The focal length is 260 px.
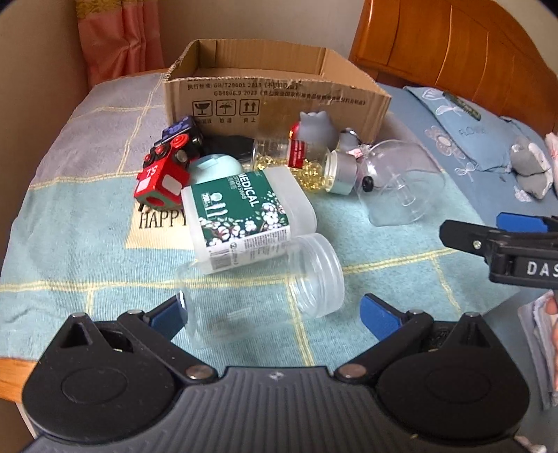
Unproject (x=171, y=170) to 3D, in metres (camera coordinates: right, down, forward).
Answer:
(-0.080, -0.050, 0.185)

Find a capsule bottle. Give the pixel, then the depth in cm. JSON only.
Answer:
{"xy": [303, 164], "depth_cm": 21.3}

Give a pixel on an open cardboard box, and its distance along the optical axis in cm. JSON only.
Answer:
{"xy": [276, 94], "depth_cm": 23.6}

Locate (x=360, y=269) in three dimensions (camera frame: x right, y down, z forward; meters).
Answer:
(0.069, 0.028, 0.203)

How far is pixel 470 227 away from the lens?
0.127 metres

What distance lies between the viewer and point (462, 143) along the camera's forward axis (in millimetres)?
596

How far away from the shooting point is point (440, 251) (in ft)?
0.744

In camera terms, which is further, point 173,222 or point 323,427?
point 173,222

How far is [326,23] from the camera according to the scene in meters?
0.743

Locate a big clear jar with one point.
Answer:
[401,188]

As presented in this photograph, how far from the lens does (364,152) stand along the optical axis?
238 millimetres

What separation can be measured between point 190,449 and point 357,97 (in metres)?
0.307

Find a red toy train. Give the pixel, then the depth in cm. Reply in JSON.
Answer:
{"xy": [164, 171], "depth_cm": 18.0}

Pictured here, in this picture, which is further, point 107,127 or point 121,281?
point 107,127

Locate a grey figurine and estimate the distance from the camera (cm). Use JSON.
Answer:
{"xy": [317, 129], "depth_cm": 23.7}

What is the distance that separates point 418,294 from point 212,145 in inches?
9.54

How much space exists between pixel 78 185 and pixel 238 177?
0.602 ft

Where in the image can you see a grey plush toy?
[530, 167]

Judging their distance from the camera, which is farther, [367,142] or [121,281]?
[367,142]

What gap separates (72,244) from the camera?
175 mm

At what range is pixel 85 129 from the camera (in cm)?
26.5

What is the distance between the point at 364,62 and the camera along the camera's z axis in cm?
71.9

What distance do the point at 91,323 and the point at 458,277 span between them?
0.931 ft
